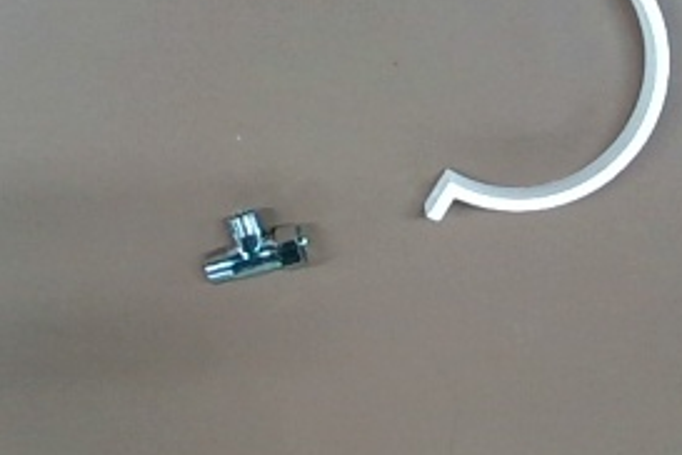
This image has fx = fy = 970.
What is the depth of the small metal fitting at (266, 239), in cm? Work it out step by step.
Real size ≈ 5.7 cm
Opposite edges: (212, 251), (305, 232)
Apparent size = √((305 - 212)² + (251 - 232)²) = 95 px
Depth = focal length × real size / apparent size = 970 × 5.7 / 95 = 58.2 cm
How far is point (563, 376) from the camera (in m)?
0.567
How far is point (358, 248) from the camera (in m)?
0.563
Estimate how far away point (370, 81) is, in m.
0.549
